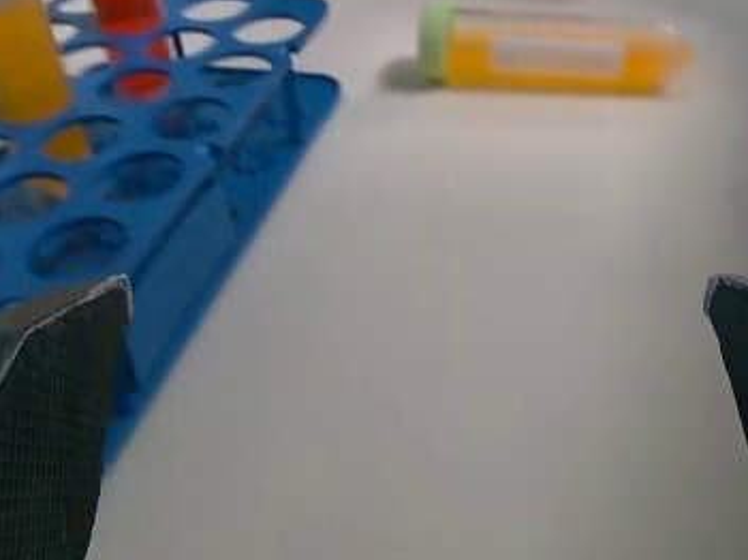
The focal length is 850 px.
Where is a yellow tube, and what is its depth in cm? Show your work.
Position in the image: (494, 50)
Endpoints: (422, 41), (681, 67)
Apparent size = √((681 - 422)² + (67 - 41)²) = 260 px
True size ≈ 10.8 cm
Depth = focal length × true size / apparent size = 850 × 10.8 / 260 = 35.3 cm
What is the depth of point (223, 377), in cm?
24.7
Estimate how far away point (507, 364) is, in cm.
24.1
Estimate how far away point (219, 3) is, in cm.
43.5
